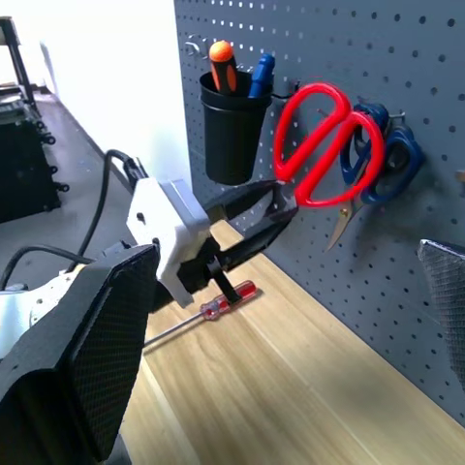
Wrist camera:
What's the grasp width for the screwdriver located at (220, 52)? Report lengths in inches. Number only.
1.0
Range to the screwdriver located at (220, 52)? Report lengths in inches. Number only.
14.2
